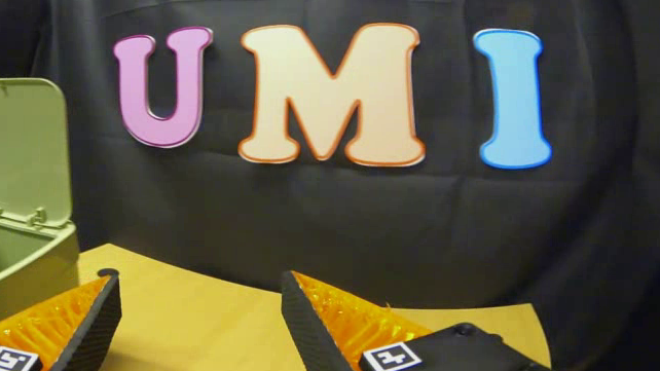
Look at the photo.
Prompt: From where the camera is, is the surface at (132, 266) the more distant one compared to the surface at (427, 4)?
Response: Yes.

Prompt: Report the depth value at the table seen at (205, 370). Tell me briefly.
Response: 0.430 metres, roughly.

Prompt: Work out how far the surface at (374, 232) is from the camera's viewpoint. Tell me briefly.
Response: I'd say 0.668 metres.

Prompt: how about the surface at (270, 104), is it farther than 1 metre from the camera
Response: No.

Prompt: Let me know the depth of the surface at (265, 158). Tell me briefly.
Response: It's about 0.675 metres away.

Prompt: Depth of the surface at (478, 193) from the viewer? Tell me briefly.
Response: 0.624 metres.

